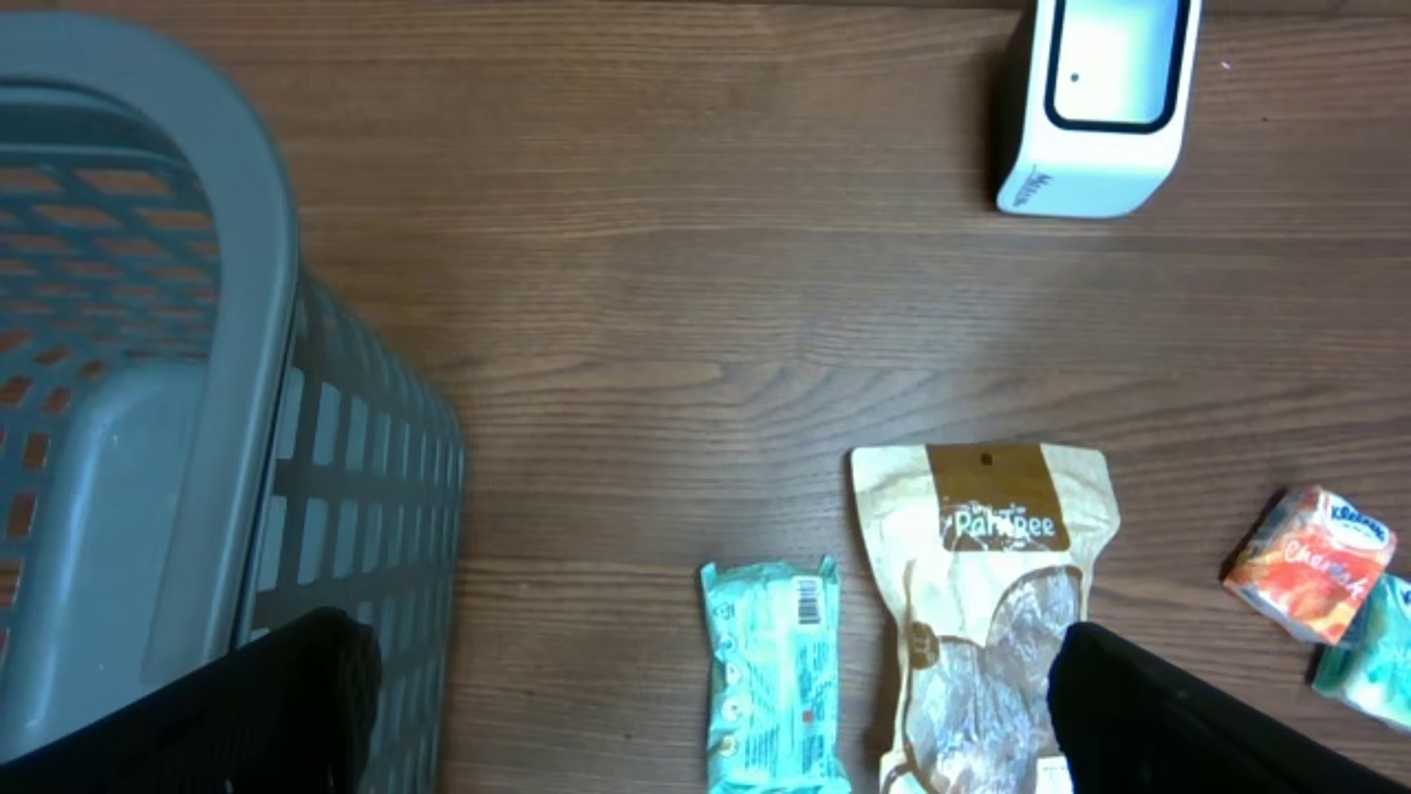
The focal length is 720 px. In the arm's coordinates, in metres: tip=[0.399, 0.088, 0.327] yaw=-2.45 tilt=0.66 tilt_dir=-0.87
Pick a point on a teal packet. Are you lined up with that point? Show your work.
Teal packet: at (772, 603)
Spot straight below the gripper: (707, 572)
Error right in the picture: about 0.036 m
Error up in the picture: about -0.017 m
Picture right, in the arm's axes = (cos(yaw), sin(yaw)) = (cos(-2.45), sin(-2.45)) = (-0.770, -0.638)
Picture up, in the arm's axes = (-sin(yaw), cos(yaw)) = (0.638, -0.770)
Move = error right * picture right + error up * picture up = 0.036 * (-0.770, -0.638) + (-0.017) * (0.638, -0.770) = (-0.039, -0.010) m
Target = tip + move = (0.399, 0.088) + (-0.039, -0.010) = (0.360, 0.078) m
Distance to move = sqrt((-0.039)^2 + (-0.010)^2) = 0.040 m
Lined up (within 0.02 m)? 0.040 >= 0.02, so no
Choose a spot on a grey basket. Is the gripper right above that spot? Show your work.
Grey basket: at (232, 455)
Spot straight below the gripper: (707, 572)
Error right in the picture: about -0.087 m
Error up in the picture: about 0.029 m
Picture right, in the arm's axes = (cos(yaw), sin(yaw)) = (cos(-2.45), sin(-2.45)) = (-0.770, -0.638)
Picture up, in the arm's axes = (-sin(yaw), cos(yaw)) = (0.638, -0.770)
Move = error right * picture right + error up * picture up = -0.087 * (-0.770, -0.638) + 0.029 * (0.638, -0.770) = (0.085, 0.033) m
Target = tip + move = (0.399, 0.088) + (0.085, 0.033) = (0.484, 0.121) m
Distance to move = sqrt(0.085^2 + 0.033^2) = 0.091 m
Lined up (within 0.02 m)? 0.091 >= 0.02, so no
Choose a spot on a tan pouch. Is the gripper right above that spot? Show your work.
Tan pouch: at (986, 519)
Spot straight below the gripper: (707, 572)
Error right in the picture: about 0.153 m
Error up in the picture: about 0.029 m
Picture right, in the arm's axes = (cos(yaw), sin(yaw)) = (cos(-2.45), sin(-2.45)) = (-0.770, -0.638)
Picture up, in the arm's axes = (-sin(yaw), cos(yaw)) = (0.638, -0.770)
Move = error right * picture right + error up * picture up = 0.153 * (-0.770, -0.638) + 0.029 * (0.638, -0.770) = (-0.099, -0.120) m
Target = tip + move = (0.399, 0.088) + (-0.099, -0.120) = (0.300, -0.032) m
Distance to move = sqrt((-0.099)^2 + (-0.120)^2) = 0.156 m
Lined up (within 0.02 m)? 0.156 >= 0.02, so no
